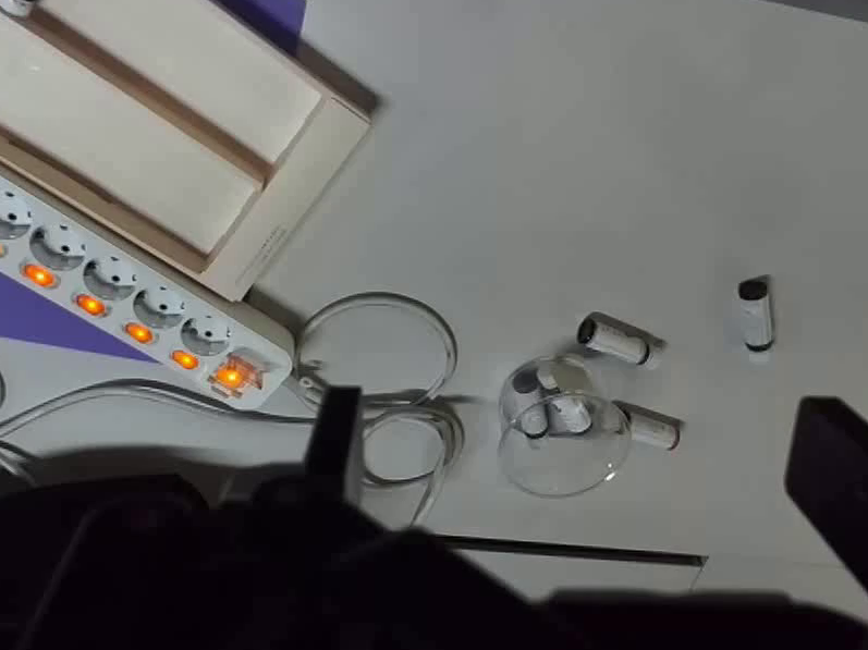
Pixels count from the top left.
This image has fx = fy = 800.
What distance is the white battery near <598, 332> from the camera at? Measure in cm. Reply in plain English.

About 68 cm.

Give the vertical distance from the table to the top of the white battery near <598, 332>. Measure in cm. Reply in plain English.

Its top is 2 cm up.

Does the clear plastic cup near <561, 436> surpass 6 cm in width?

Yes.

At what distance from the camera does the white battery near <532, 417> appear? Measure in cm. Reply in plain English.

The white battery near <532, 417> sits about 72 cm away.

